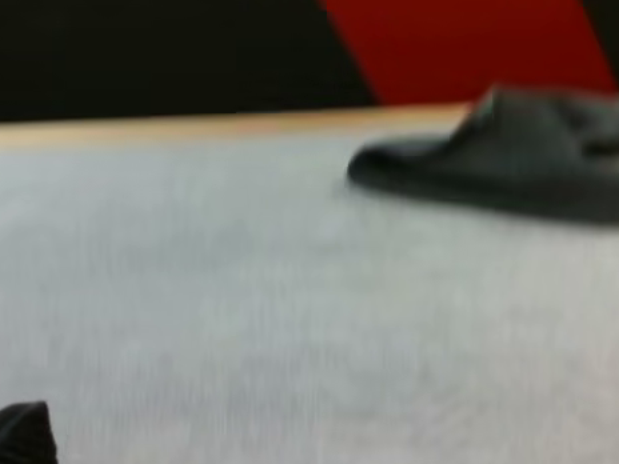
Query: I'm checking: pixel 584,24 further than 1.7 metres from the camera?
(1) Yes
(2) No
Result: 2
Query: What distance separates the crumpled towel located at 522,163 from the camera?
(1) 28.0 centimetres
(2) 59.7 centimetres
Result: 2
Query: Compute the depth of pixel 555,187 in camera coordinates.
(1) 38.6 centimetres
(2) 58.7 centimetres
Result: 2
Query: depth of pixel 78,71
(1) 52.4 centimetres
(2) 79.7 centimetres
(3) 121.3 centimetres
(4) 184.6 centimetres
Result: 3
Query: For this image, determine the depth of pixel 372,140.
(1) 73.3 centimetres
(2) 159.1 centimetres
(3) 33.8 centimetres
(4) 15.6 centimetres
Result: 1
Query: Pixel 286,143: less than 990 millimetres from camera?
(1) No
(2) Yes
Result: 2
